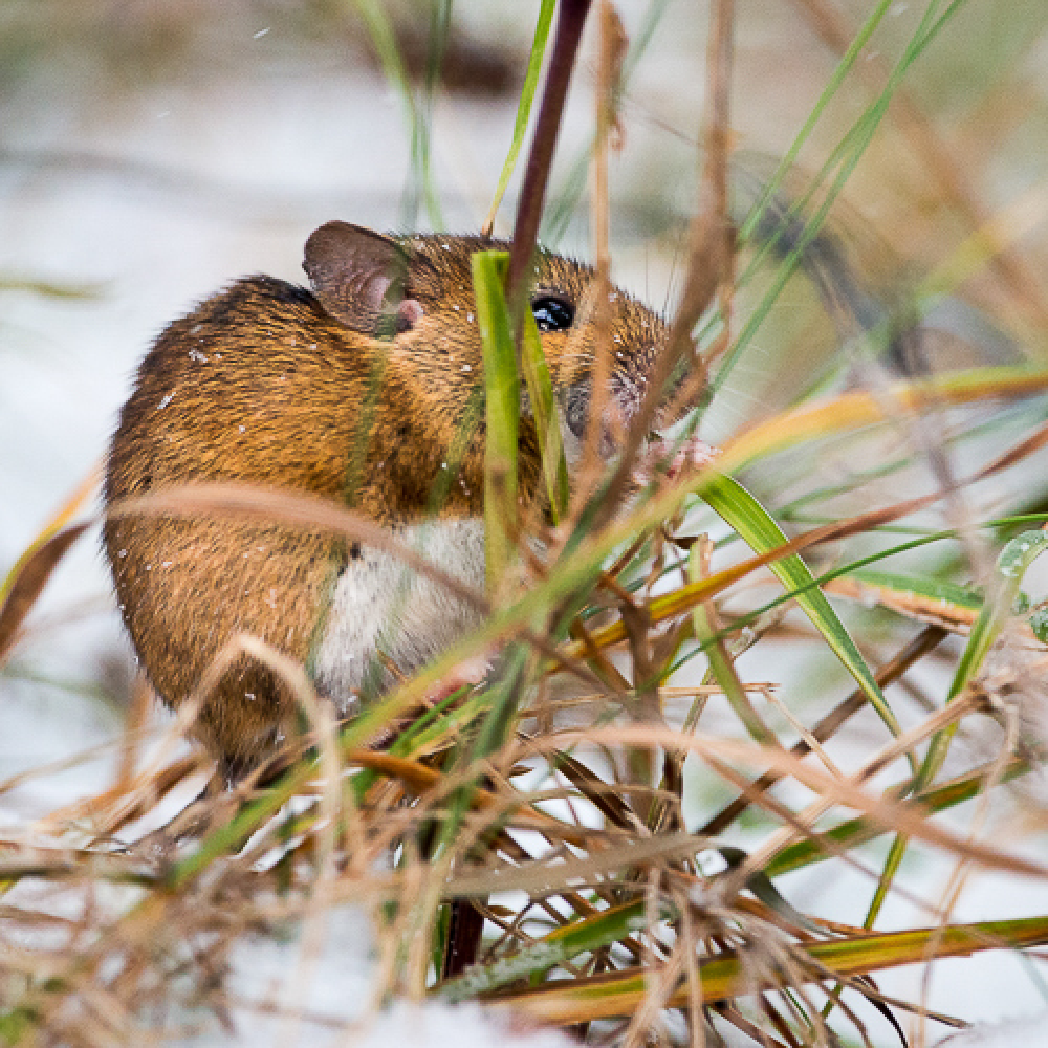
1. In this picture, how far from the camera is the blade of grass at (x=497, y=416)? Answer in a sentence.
The distance between the lens and the blade of grass at (x=497, y=416) is 11.0 cm.
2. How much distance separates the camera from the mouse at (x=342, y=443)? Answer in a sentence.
In camera coordinates, the mouse at (x=342, y=443) has a depth of 14.9 cm.
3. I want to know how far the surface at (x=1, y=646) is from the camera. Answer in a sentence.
The distance from the camera to the surface at (x=1, y=646) is 13.9 cm.
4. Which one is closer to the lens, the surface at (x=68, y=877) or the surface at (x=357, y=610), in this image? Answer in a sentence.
The nearer to the camera, of the surface at (x=68, y=877) and the surface at (x=357, y=610), is the surface at (x=68, y=877).
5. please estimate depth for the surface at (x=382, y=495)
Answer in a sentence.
In this image, the depth of the surface at (x=382, y=495) is roughly 14.8 cm.
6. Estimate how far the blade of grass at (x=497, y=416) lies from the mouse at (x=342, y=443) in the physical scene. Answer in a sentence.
distance from the mouse at (x=342, y=443) to the blade of grass at (x=497, y=416) is roughly 4.2 cm
